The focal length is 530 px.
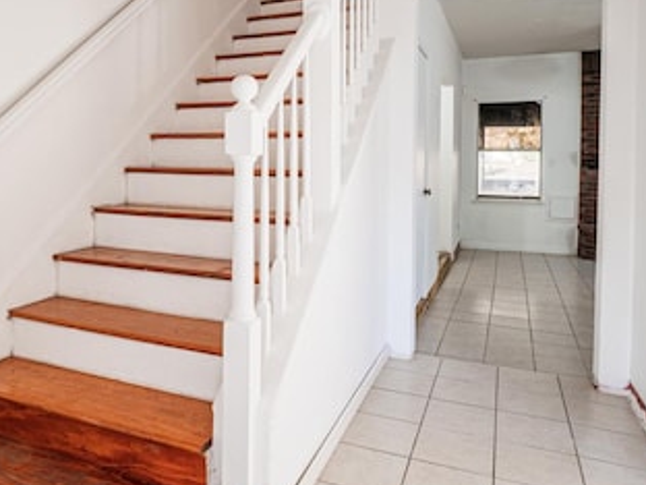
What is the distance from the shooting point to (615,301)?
3055 millimetres

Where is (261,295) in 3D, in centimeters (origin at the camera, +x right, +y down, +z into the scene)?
(-20, 15, 168)

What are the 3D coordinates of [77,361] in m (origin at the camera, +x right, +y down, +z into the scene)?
(-0.93, 0.44, 1.94)

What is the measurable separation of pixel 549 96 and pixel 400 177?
4.93 m

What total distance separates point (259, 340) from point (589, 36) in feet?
19.6

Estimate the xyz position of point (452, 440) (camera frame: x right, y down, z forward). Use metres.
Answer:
(0.52, 0.82, 2.52)

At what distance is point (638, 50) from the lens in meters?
2.73

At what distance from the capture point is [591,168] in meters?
7.11

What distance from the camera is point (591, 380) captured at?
3.28 meters

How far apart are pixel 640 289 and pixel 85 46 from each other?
9.38ft

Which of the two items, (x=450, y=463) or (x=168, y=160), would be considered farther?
(x=168, y=160)

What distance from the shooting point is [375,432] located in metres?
2.54

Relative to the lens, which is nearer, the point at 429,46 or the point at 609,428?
the point at 609,428

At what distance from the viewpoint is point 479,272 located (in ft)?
20.6

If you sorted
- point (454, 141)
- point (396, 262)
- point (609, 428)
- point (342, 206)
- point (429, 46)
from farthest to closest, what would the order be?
point (454, 141) → point (429, 46) → point (396, 262) → point (609, 428) → point (342, 206)

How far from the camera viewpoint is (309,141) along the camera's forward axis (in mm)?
2048

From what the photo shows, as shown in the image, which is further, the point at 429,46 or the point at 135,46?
the point at 429,46

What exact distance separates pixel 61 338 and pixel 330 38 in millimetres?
1557

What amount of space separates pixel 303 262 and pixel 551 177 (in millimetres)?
6280

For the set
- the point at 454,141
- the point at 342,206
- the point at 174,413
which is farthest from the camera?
the point at 454,141

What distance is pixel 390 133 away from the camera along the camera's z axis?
3210 millimetres

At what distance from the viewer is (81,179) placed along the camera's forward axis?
2.35 meters

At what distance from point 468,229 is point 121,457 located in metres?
6.74
